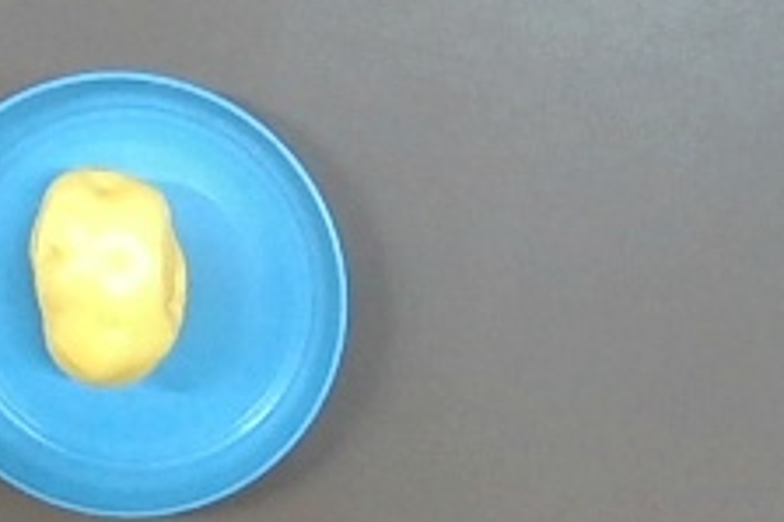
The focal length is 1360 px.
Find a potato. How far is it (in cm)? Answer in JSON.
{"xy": [106, 282], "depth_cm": 55.6}
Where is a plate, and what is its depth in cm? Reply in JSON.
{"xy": [264, 355], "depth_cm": 61.2}
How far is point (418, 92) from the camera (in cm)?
59.6
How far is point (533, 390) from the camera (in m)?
0.626
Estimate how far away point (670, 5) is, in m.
0.588
